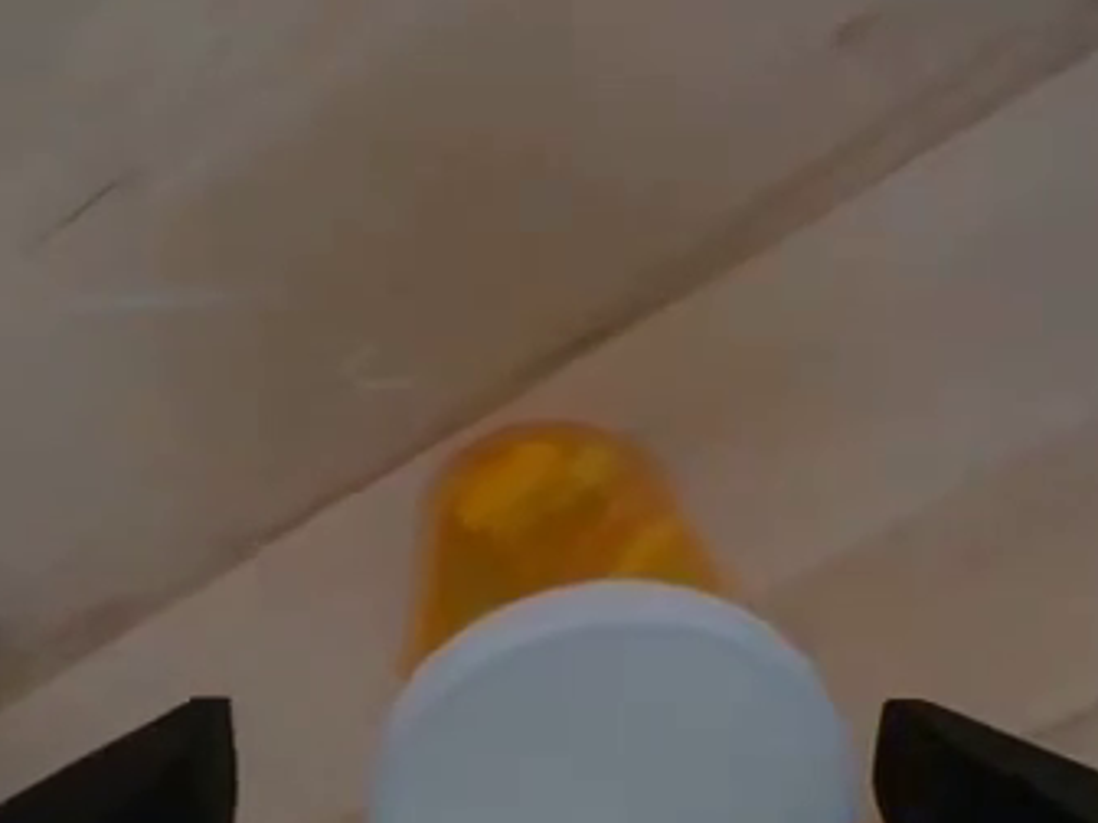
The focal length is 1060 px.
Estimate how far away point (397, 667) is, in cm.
16.5
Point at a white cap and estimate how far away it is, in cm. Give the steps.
Pixel: (609, 821)
Edge pixels: (374, 798), (851, 798)
Size in pixels = 851 - 374 = 477 px
Real size ~ 4.3 cm
Depth = focal length * real size / size in pixels = 1060 * 4.3 / 477 = 9.6 cm
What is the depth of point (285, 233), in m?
0.138
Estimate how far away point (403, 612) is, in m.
0.161
